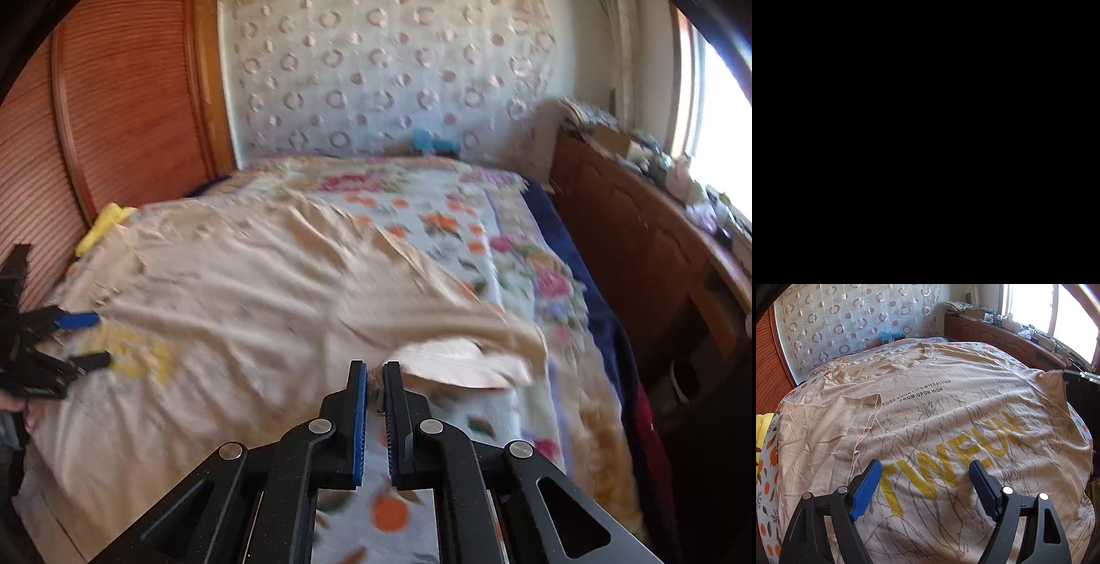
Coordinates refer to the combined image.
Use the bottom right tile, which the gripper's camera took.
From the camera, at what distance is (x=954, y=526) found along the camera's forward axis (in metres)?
0.082

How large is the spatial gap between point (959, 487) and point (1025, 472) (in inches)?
2.87

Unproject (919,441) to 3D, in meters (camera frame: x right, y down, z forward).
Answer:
(-0.008, 0.017, 0.134)

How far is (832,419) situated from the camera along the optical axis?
0.142 meters

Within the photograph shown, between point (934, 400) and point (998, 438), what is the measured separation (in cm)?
8.9

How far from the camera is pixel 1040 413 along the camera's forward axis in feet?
0.535

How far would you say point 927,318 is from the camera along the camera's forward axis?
1.556 meters

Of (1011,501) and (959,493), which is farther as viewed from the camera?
(959,493)

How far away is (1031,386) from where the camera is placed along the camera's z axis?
21.2 cm

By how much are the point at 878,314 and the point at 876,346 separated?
0.472 meters

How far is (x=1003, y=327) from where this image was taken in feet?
3.856

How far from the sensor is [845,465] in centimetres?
10.6

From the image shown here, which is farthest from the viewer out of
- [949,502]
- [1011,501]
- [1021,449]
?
[1021,449]

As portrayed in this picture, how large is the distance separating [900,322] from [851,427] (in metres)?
1.960

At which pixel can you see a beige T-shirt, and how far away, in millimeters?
(951, 416), 152 millimeters

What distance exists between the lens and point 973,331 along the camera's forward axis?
4.478 feet

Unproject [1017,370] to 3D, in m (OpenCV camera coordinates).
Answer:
(0.221, -0.133, 0.271)
